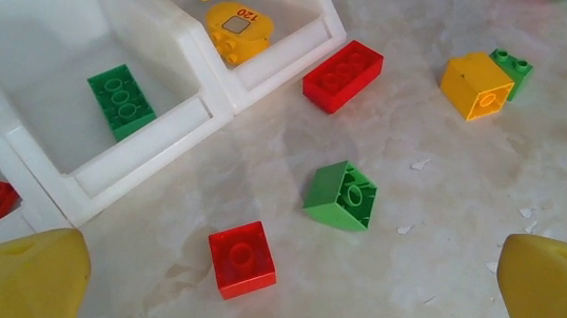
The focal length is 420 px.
- Someone behind the camera has a finger on the orange-yellow cube @ x=475, y=83. Should I tell them to slide it left or right to reach the long red brick @ x=343, y=75?
- left
- If someone pokes the left side of the orange-yellow cube @ x=475, y=83 from the camera's perspective, does it slide farther or closer with respect to the small red brick @ x=241, y=259?
- farther
- Measured horizontally, which side edge of the photo is a longer distance from the tiny green brick @ x=512, y=67: right or left?
- left
- If the small red brick @ x=241, y=259 were nudged slightly to the left from the camera's view, would the small red brick @ x=241, y=259 and the long red brick @ x=343, y=75 end up closer together or further apart?
- further apart
